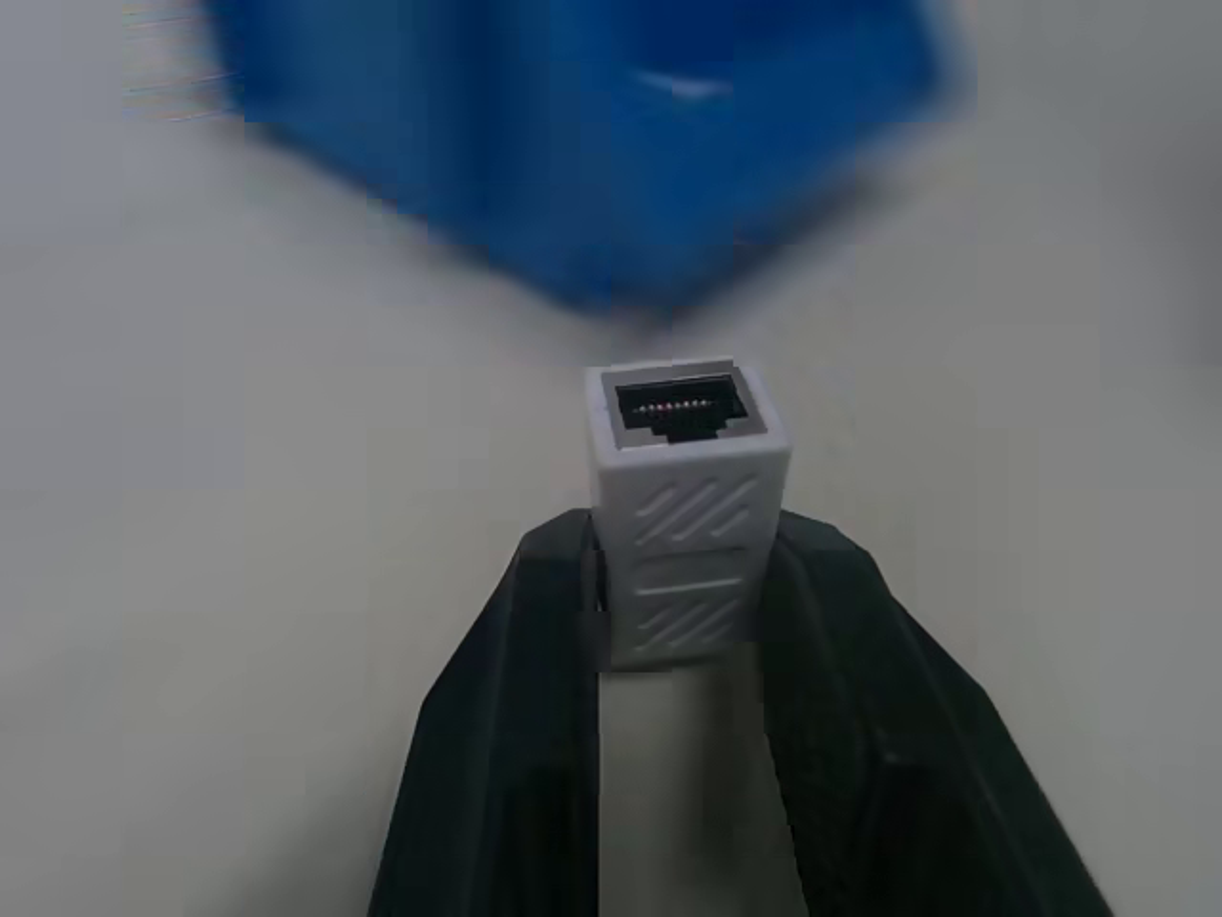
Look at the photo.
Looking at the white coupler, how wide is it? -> about 0.020m
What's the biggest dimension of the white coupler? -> about 0.037m
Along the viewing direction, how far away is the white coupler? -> about 0.078m
